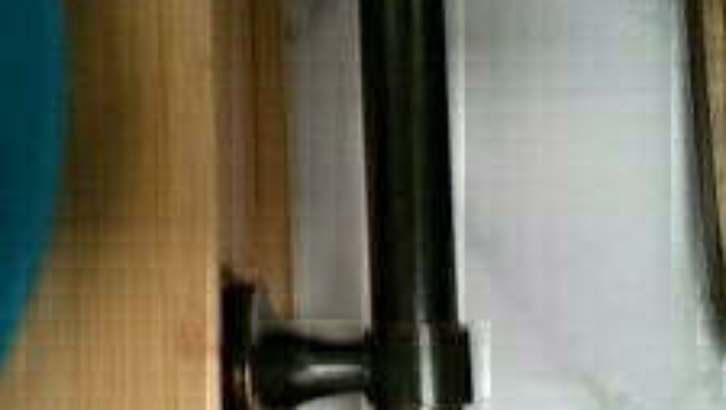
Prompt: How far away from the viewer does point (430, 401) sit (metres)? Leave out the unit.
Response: 0.228

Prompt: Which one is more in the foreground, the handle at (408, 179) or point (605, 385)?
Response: handle at (408, 179)

